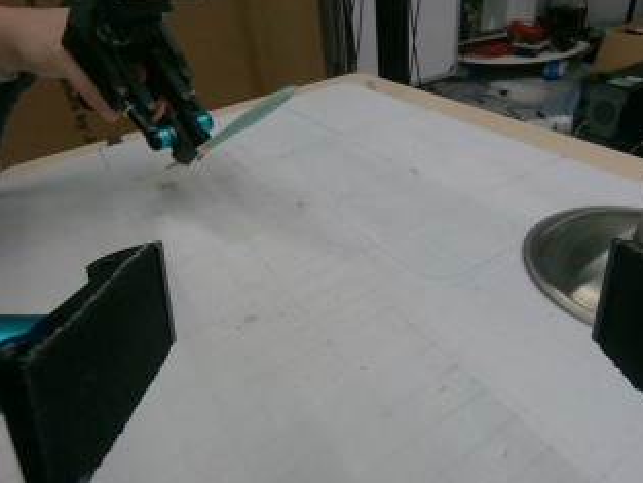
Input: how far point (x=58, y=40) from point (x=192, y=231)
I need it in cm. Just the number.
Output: 17.7
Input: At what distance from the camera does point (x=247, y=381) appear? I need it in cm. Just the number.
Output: 24.9
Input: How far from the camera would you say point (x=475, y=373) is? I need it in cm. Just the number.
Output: 23.4
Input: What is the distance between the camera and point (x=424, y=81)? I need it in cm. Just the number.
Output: 277.2
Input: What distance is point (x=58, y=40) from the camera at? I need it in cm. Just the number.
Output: 34.6
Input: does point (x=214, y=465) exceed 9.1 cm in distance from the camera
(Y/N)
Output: Y
